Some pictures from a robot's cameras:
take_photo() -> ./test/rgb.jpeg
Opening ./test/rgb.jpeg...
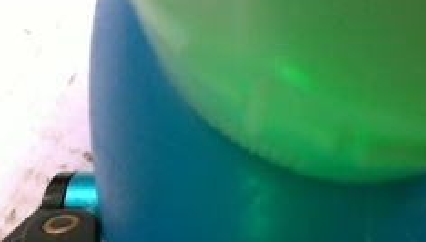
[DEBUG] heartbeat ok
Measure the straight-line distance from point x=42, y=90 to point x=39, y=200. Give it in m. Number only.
0.060
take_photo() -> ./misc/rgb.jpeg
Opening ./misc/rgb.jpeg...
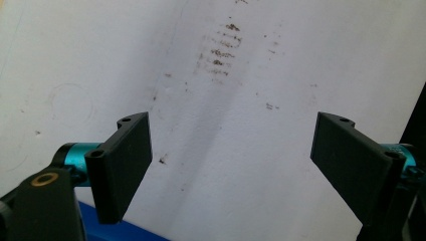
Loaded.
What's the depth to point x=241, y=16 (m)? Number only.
0.257
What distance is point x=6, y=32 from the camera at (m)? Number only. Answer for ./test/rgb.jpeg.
0.230
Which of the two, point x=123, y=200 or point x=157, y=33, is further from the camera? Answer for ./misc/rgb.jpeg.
point x=157, y=33
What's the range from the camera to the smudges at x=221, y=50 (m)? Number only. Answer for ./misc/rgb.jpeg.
0.259
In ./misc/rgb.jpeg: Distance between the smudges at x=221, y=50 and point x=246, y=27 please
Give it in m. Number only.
0.040
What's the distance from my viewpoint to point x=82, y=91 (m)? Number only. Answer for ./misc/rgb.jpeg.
0.262
